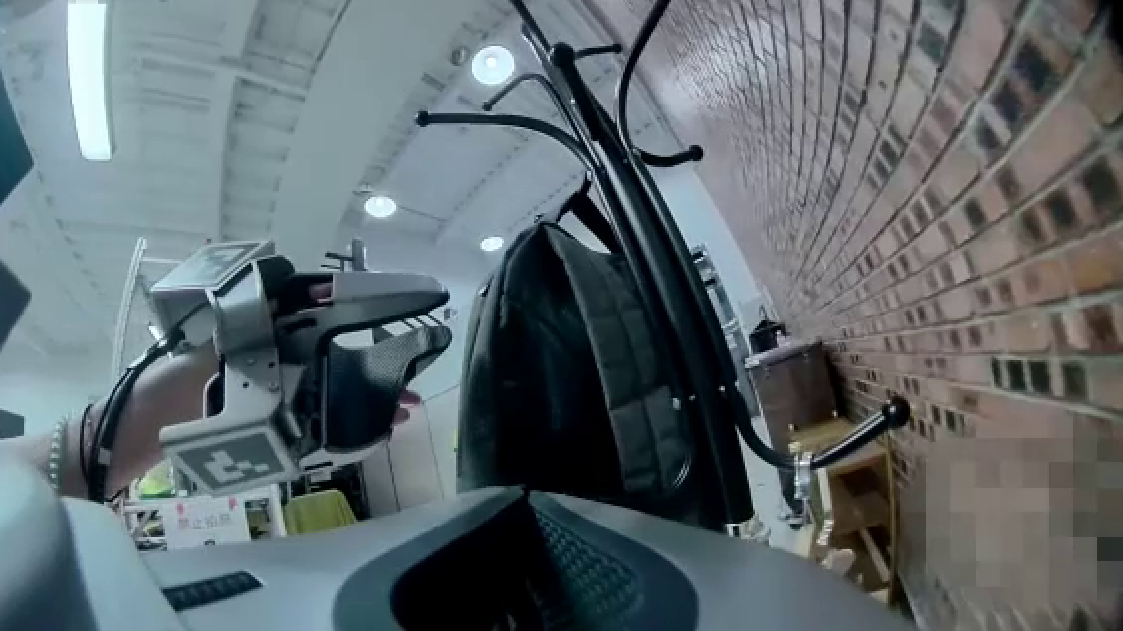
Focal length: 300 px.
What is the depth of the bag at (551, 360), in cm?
24.6
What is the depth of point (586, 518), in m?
0.086
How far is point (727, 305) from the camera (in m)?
4.266
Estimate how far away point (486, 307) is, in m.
0.248
